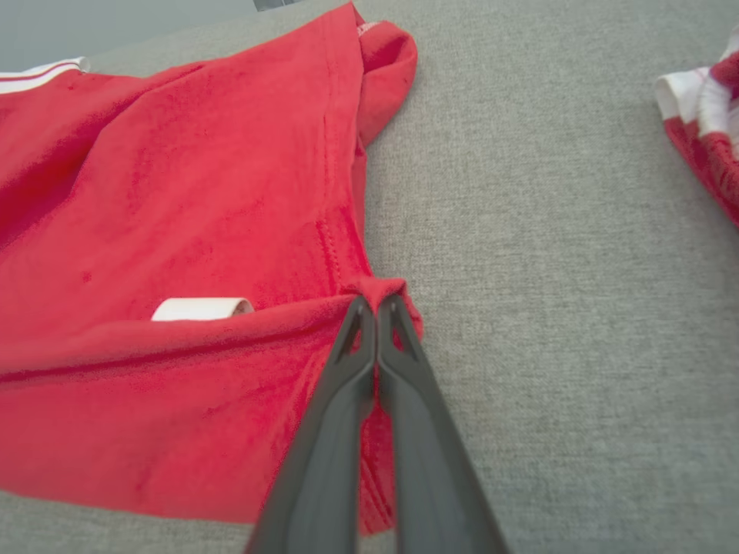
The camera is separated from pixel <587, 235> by 13.5 cm.
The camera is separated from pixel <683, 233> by 13.0 cm.
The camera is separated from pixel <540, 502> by 10.4 cm.
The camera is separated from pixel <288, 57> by 19.0 cm.
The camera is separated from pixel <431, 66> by 19.5 cm.
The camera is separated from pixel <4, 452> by 13.5 cm.
